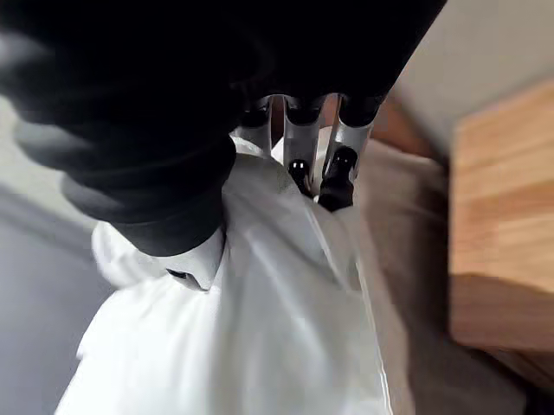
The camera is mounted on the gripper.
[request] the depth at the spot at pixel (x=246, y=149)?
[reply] 0.135 m
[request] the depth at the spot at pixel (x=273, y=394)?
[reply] 0.135 m
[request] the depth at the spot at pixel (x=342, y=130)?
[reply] 0.125 m
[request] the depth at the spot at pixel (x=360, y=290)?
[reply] 0.130 m
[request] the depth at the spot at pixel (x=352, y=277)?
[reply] 0.130 m
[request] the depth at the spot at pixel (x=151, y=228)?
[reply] 0.087 m
